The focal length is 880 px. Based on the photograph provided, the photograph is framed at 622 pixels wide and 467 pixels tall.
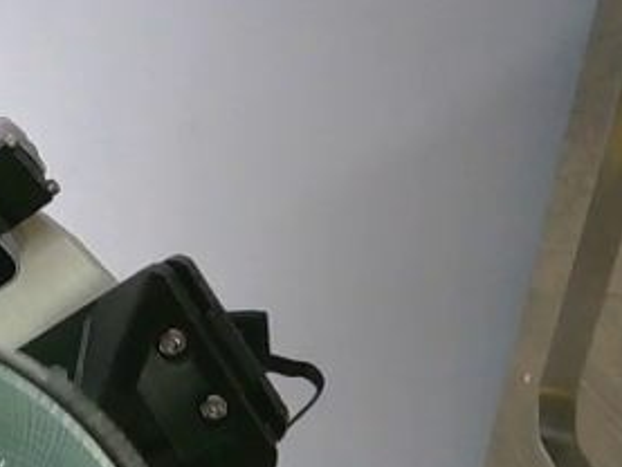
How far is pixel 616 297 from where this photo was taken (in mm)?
572

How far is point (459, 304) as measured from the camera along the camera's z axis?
816mm

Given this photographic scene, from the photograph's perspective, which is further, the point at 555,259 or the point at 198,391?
the point at 555,259

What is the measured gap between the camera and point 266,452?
0.816 ft

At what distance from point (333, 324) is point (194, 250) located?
14.5cm

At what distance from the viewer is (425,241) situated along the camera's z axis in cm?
80.6

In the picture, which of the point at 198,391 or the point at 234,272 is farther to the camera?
the point at 234,272

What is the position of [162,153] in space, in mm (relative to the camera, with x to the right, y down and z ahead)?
(-135, -72, 789)

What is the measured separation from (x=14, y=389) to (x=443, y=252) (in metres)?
0.683

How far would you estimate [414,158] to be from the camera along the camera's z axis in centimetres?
79.3

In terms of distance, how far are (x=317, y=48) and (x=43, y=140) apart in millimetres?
260

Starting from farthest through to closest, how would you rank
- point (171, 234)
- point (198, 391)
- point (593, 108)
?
1. point (171, 234)
2. point (593, 108)
3. point (198, 391)

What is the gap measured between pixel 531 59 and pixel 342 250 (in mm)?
225

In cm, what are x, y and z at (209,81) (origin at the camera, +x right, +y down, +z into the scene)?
(-9.1, -13.4, 77.9)

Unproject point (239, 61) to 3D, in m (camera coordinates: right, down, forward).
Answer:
(-0.065, -0.150, 0.777)

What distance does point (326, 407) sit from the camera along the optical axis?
0.833m

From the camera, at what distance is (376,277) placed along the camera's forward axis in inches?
31.95

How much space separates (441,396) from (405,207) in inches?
7.05

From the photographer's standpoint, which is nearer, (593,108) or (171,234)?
(593,108)

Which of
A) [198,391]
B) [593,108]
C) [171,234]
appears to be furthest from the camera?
[171,234]

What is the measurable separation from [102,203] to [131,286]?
1.866 ft

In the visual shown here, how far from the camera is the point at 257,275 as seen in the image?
31.88 inches

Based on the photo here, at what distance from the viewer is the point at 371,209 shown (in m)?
0.801
